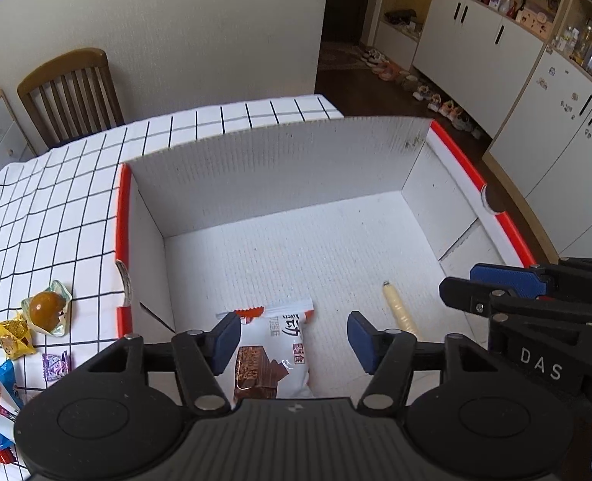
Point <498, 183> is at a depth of 1434 mm.
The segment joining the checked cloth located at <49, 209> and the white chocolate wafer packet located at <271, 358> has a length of 345 mm.
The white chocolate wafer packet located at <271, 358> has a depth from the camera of 186 mm.
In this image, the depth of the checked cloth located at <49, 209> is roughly 273 mm.
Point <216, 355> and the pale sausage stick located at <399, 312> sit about 183 mm from each other.
